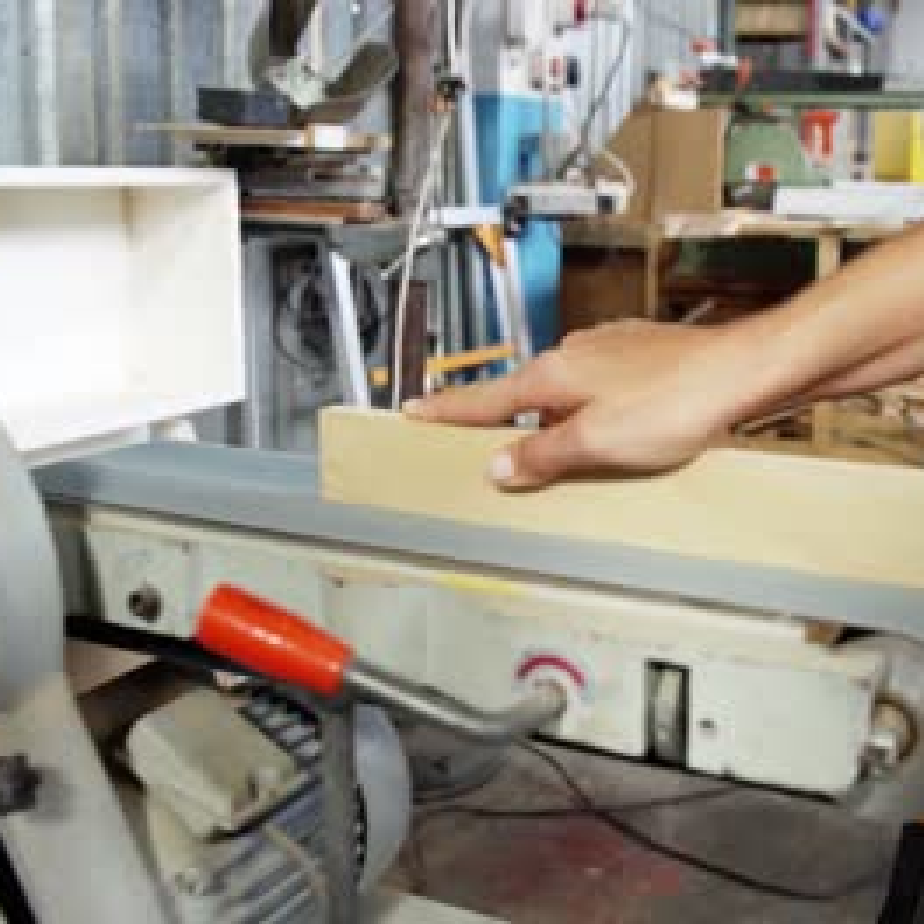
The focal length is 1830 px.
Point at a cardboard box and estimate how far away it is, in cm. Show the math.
Location: (673, 159)
Edge pixels: (649, 218), (694, 110)
Size in pixels = sqrt((694 - 649)^2 + (218 - 110)^2) = 117 px
Physical size: about 25.5 cm
Distance from the camera = focal length * physical size / size in pixels = 1830 * 25.5 / 117 = 398.8 cm
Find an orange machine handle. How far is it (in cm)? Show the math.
Location: (274, 642)
Edge pixels: (204, 610), (344, 673)
Size in pixels = sqrt((344 - 204)^2 + (673 - 610)^2) = 154 px
Physical size: about 8.6 cm
Distance from the camera = focal length * physical size / size in pixels = 1830 * 8.6 / 154 = 102.2 cm
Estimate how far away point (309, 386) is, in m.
3.177
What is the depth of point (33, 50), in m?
2.339
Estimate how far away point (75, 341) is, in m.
2.439
